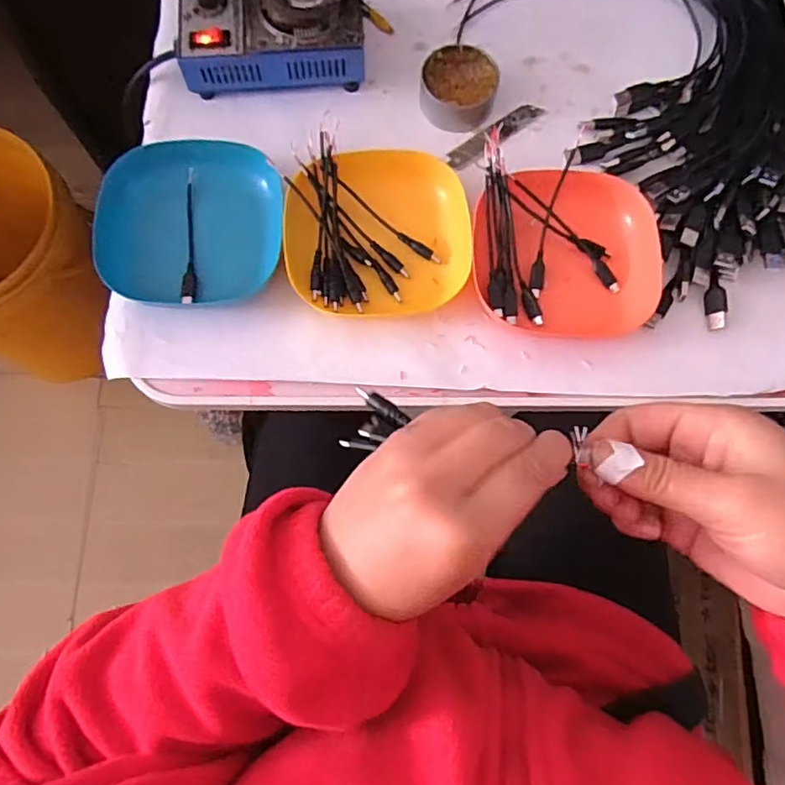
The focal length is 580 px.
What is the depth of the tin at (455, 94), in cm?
48.5
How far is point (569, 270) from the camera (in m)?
0.434
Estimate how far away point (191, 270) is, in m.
0.455
